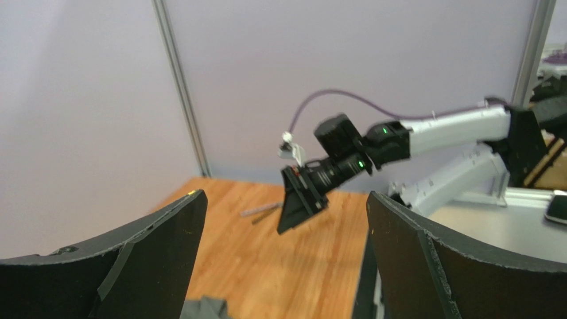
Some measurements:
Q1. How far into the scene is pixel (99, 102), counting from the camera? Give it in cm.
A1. That's 77.4 cm.

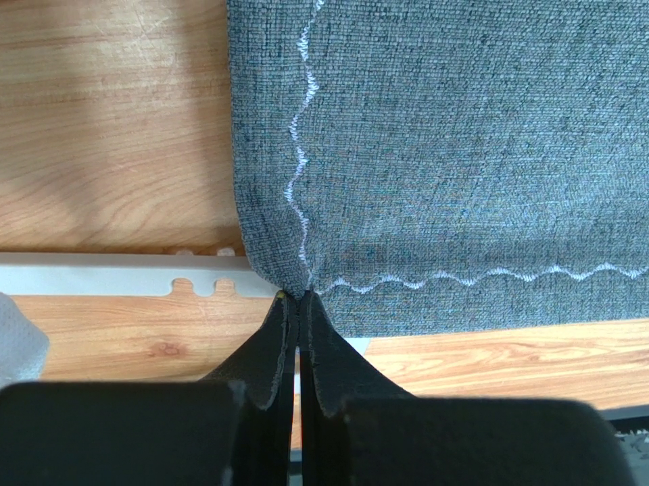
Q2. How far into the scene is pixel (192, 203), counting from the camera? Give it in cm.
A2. That's 14.0 cm.

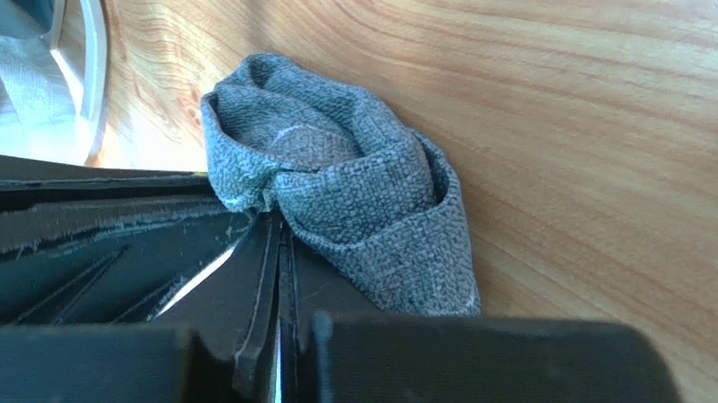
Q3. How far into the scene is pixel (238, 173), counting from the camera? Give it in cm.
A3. That's 12.0 cm.

